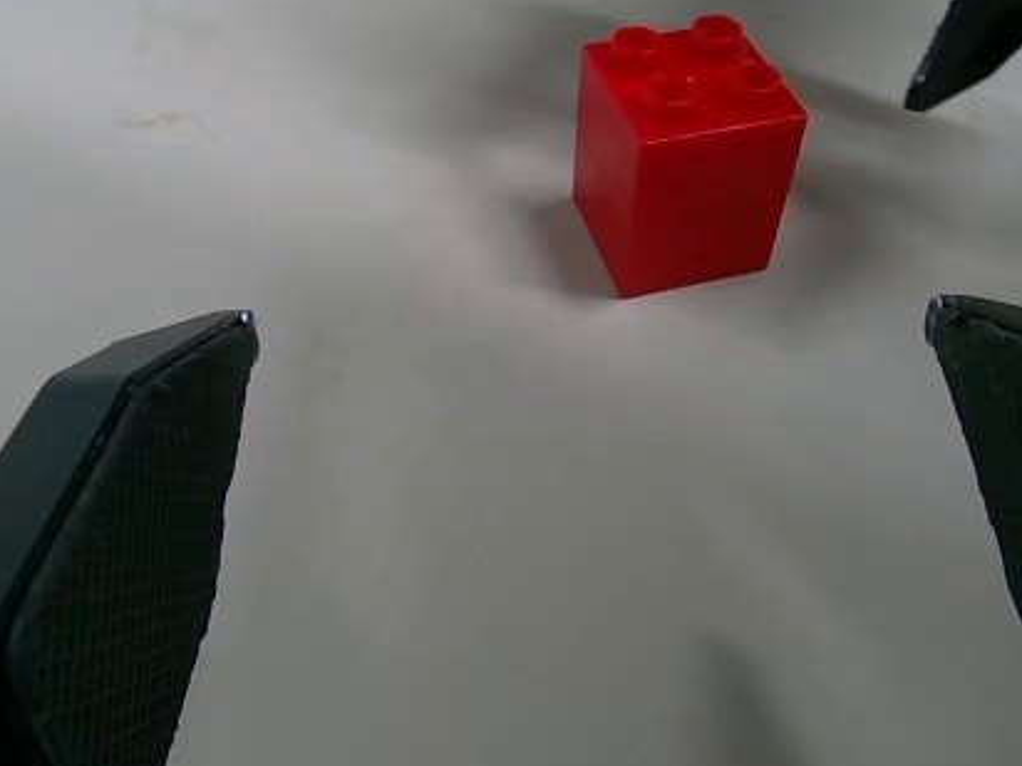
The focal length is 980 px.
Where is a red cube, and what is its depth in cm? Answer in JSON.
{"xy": [688, 125], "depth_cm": 16.5}
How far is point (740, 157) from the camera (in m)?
0.170
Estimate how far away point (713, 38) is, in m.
0.176
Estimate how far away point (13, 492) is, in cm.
6.5
